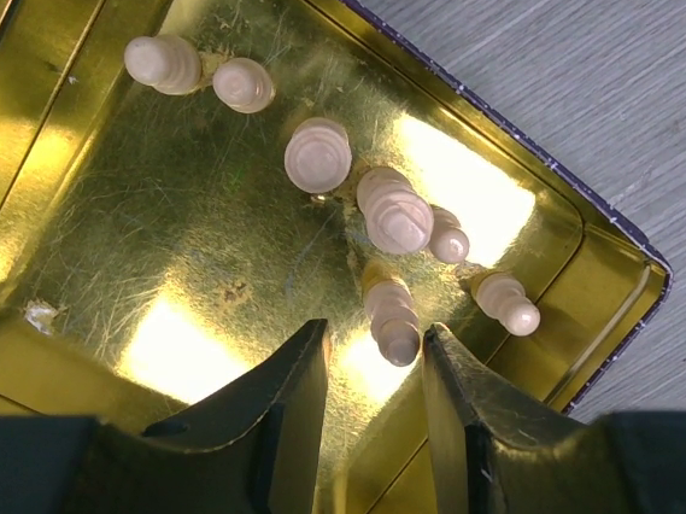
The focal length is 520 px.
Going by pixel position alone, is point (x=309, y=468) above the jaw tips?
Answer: No.
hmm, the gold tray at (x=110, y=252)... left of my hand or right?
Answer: Should be left.
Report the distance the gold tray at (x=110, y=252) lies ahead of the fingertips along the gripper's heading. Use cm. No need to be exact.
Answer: The gold tray at (x=110, y=252): 3 centimetres.
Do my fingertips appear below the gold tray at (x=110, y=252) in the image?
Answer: Yes.
